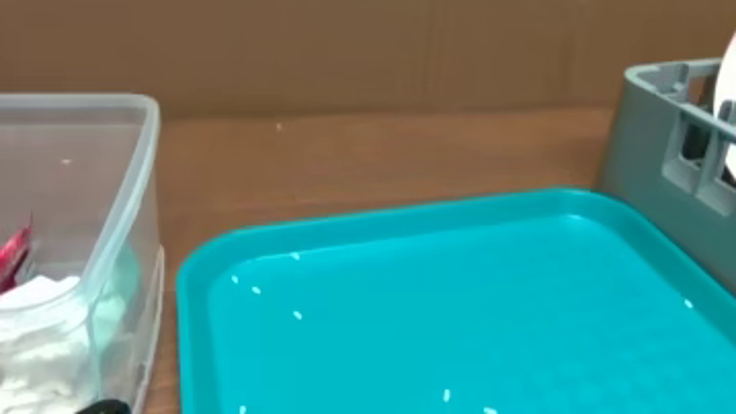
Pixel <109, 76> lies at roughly 587 mm from the camera.
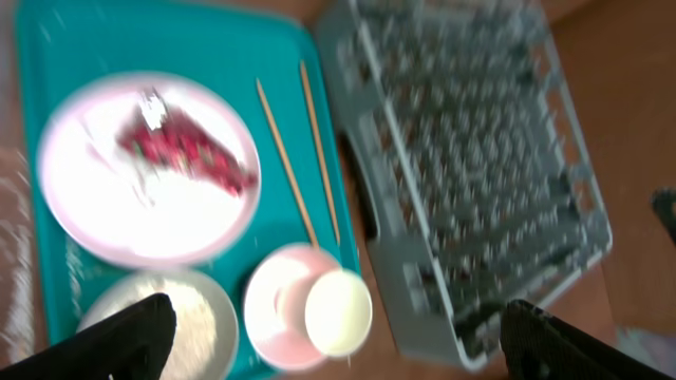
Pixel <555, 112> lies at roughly 673 mm from the camera.
